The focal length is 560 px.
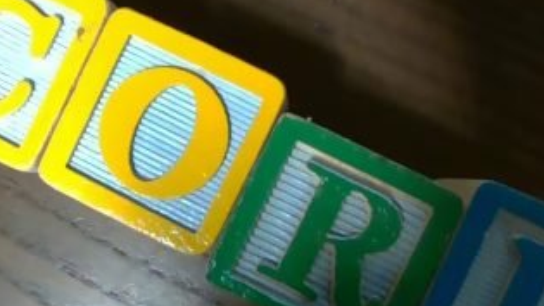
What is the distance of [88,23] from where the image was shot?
0.275 feet

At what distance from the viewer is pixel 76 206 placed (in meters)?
0.112

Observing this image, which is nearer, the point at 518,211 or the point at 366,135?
the point at 518,211

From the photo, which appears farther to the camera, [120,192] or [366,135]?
[366,135]

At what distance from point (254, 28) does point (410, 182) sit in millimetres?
48

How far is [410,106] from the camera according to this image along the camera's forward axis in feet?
0.362

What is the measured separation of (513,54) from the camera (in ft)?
0.362

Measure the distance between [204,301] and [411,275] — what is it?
46 mm

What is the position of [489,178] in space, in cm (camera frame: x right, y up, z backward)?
(4.2, -0.5, -10.9)

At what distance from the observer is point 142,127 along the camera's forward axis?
83 millimetres

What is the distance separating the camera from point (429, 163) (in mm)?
110

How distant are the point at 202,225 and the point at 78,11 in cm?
3.7

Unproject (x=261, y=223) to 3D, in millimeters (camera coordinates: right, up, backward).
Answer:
(-2, -10, -81)

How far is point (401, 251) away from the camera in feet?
0.264

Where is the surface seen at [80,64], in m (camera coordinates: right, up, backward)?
(-0.029, 0.013, -0.083)

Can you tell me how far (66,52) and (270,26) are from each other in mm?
43

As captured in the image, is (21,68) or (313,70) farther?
(313,70)

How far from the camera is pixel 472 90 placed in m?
0.110

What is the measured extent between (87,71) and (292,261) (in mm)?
42

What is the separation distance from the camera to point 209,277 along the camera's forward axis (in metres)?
0.081
